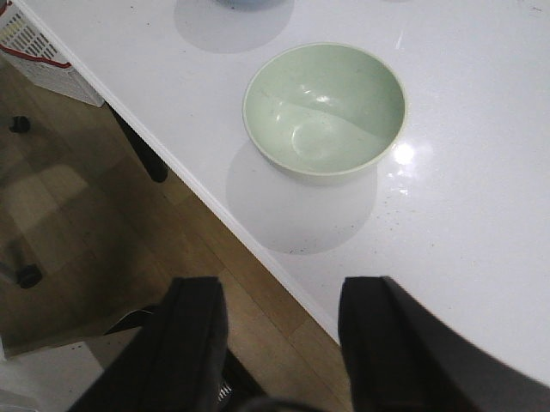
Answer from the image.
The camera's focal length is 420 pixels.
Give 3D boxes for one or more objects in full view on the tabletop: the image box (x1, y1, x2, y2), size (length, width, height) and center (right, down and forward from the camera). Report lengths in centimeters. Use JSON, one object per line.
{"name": "light green bowl", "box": [243, 43, 406, 182], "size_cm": [12.2, 11.7, 6.1], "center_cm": [4.0, -7.4, 37.3]}

